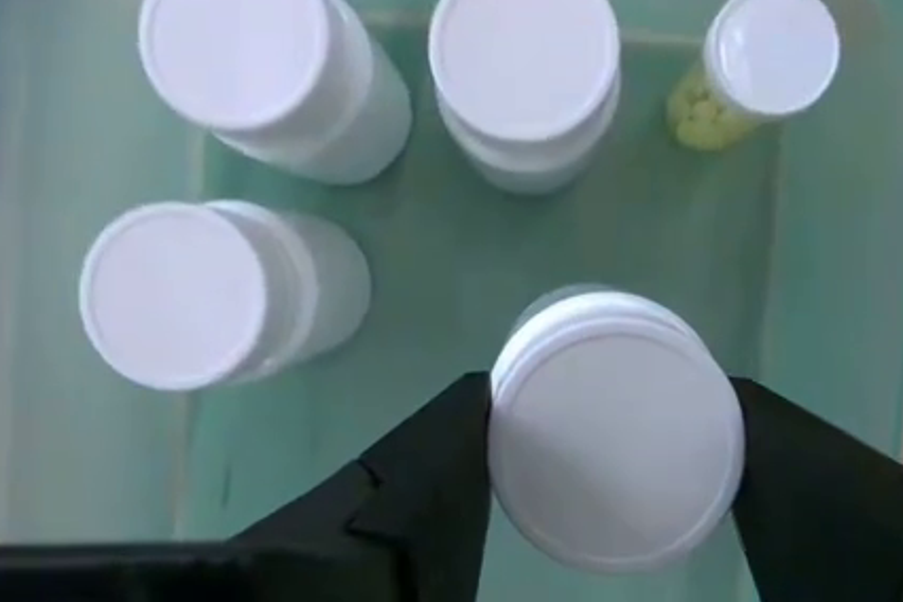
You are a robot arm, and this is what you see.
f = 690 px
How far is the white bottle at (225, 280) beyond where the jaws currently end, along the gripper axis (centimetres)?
2.3 centimetres
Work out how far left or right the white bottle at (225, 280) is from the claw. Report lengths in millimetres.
71 millimetres to the left
